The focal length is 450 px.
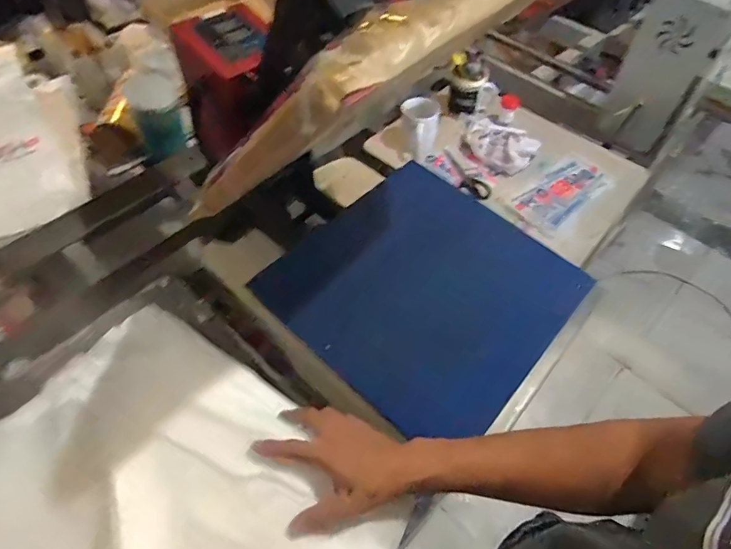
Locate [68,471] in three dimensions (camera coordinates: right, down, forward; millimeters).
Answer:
(-306, 203, 494)

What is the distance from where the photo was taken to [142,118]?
0.93m

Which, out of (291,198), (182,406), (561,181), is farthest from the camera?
(561,181)

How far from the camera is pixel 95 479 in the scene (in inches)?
19.59

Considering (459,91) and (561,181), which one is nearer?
(561,181)

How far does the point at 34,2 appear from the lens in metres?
1.89

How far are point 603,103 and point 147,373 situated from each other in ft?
4.03

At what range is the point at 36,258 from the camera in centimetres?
81.8

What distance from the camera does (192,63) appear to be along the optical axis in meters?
0.64

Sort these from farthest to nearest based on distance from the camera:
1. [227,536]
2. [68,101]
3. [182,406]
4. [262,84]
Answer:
[68,101] → [262,84] → [182,406] → [227,536]

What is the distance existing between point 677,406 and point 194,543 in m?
1.47

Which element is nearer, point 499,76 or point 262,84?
point 262,84

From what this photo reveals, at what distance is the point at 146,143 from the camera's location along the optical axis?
965 millimetres

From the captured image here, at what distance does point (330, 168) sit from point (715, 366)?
136.4 centimetres

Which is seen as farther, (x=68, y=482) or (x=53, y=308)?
(x=53, y=308)

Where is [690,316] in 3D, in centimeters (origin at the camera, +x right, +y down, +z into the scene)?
(104.0, 13.3, 139.0)

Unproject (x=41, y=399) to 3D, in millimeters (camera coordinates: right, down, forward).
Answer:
(-356, 138, 528)

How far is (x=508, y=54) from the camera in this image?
124.1 centimetres

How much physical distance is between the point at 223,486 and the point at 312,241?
0.46 metres

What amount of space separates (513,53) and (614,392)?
1.07m

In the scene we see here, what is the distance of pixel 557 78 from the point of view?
1201 mm

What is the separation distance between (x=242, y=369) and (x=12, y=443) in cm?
23.8

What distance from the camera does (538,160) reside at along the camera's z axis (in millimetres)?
972
